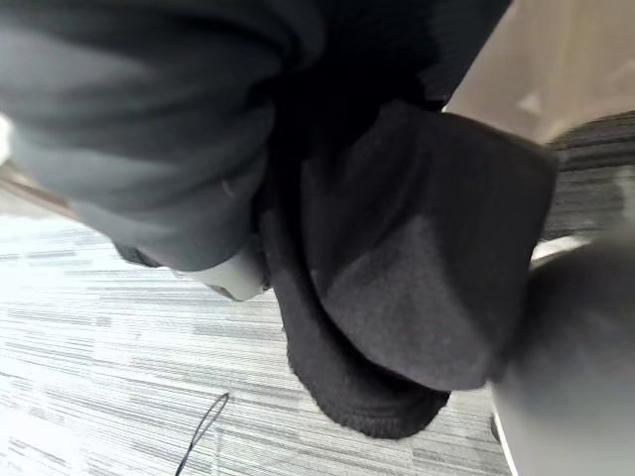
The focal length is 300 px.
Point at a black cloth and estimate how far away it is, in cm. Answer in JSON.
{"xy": [402, 225], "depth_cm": 7.0}
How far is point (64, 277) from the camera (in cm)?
121.4
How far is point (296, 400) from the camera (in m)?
0.75
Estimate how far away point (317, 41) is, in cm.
6.4
